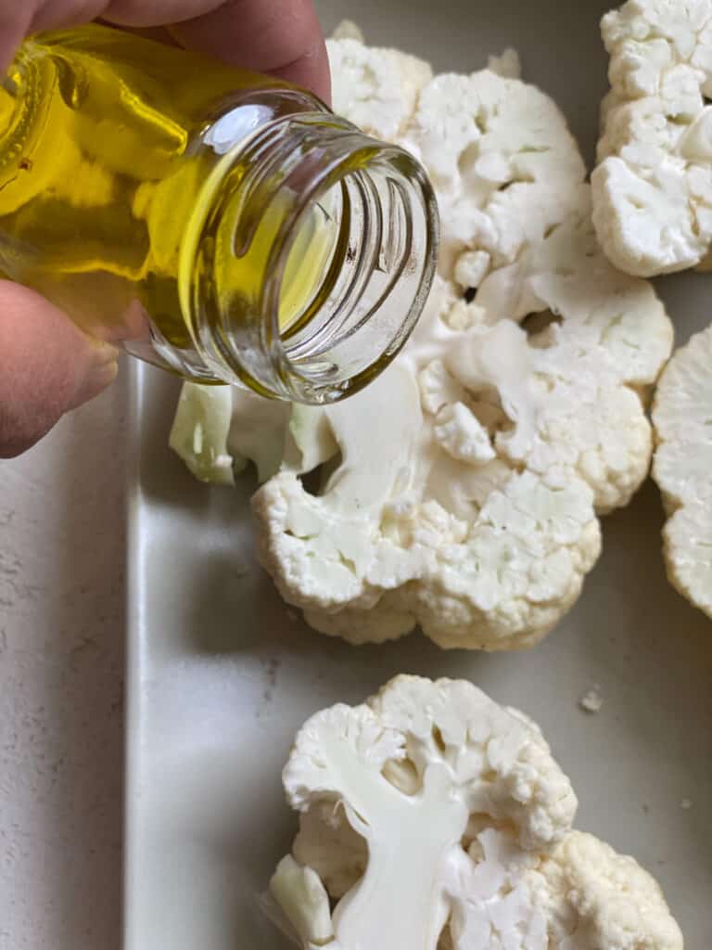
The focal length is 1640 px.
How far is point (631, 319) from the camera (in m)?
0.355
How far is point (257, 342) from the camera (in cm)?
25.8
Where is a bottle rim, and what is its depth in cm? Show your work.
Position in the image: (351, 276)
Opposite edges: (288, 399), (357, 128)
Apparent size = sqrt((357 - 288)^2 + (399 - 128)^2) = 280 px
True size: about 4.8 cm
Distance = focal length * true size / apparent size = 1640 * 4.8 / 280 = 28.1 cm
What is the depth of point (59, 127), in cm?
26.3
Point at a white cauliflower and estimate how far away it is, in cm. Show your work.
Position in the image: (473, 391)
Opposite edges: (430, 633), (511, 57)
Apparent size = sqrt((511 - 430)^2 + (633 - 57)^2) = 582 px
True size: about 12.3 cm
Distance = focal length * true size / apparent size = 1640 * 12.3 / 582 = 34.7 cm
